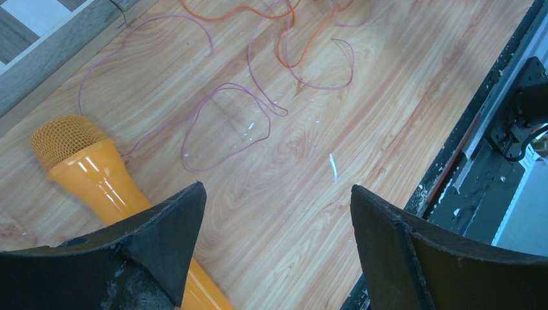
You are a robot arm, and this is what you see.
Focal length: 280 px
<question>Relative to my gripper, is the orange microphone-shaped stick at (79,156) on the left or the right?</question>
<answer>left</answer>
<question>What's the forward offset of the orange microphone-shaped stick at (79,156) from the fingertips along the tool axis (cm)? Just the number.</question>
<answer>4.0</answer>
